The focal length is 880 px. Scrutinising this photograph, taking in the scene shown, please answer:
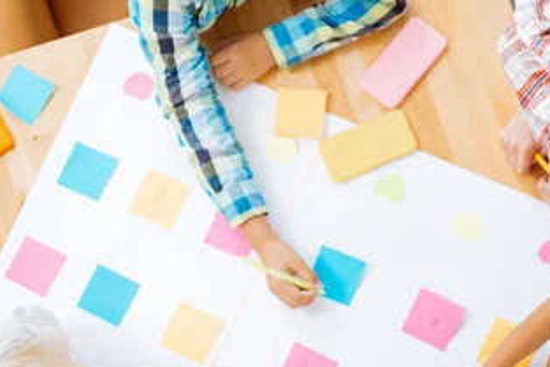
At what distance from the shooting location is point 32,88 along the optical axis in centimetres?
117

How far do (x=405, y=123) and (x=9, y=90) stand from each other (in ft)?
1.72

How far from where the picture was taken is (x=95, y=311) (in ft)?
3.66

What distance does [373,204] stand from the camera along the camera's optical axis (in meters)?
1.11

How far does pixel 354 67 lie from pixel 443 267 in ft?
0.96

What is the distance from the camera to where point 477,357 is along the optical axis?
105 centimetres

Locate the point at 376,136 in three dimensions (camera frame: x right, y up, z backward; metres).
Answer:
(0.13, 0.06, -1.12)

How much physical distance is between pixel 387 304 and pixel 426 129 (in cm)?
23

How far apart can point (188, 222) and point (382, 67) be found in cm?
32

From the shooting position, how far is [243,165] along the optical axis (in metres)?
1.12

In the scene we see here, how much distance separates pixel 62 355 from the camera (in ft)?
3.45

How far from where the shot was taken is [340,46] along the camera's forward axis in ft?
3.83

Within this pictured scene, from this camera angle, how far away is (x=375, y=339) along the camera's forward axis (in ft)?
3.51

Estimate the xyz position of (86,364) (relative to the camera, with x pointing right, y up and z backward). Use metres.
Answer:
(-0.23, -0.23, -1.10)

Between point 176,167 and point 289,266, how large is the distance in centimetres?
20

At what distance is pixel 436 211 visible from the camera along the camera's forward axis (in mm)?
1098

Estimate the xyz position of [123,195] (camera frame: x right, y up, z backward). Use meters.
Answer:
(-0.20, -0.02, -1.15)

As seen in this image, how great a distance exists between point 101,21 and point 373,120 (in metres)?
0.51
